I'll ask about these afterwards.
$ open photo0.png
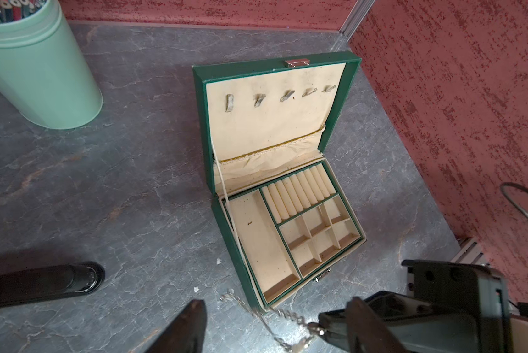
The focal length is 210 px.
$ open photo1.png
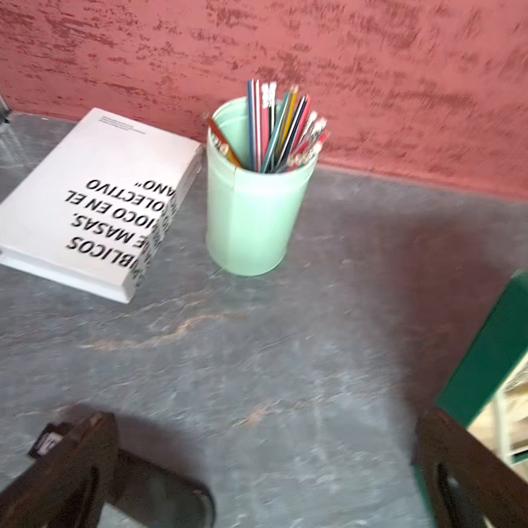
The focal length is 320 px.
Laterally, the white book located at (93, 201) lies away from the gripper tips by 7.7 inches to the left.
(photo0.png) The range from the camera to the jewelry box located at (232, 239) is 12.3 inches.
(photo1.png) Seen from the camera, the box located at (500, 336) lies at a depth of 7.5 inches.
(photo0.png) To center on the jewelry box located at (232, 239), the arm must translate left.
